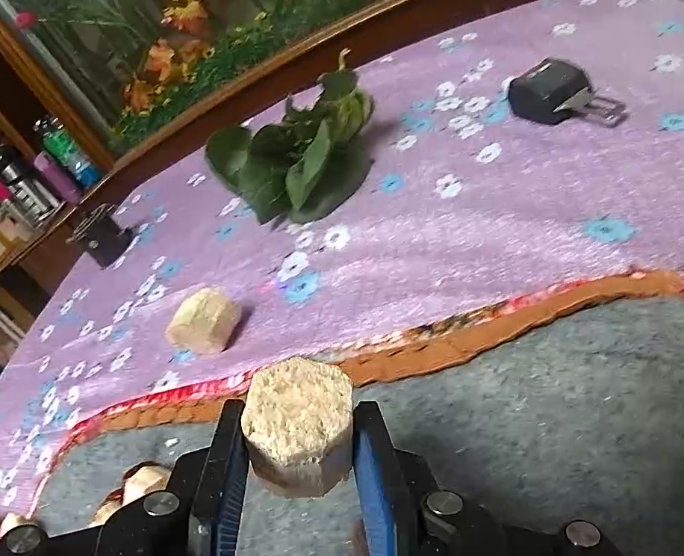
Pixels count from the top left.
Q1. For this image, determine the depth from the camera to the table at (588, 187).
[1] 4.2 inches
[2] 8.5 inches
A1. 2

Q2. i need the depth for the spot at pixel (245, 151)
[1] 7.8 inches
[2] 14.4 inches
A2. 2

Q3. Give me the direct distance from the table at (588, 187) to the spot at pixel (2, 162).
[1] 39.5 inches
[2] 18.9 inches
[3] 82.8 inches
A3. 3

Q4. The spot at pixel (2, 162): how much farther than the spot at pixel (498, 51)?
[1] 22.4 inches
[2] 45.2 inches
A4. 2

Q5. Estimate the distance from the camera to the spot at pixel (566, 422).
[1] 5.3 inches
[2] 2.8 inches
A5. 1

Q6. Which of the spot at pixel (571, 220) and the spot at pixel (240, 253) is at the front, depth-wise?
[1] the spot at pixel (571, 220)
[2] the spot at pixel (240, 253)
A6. 1

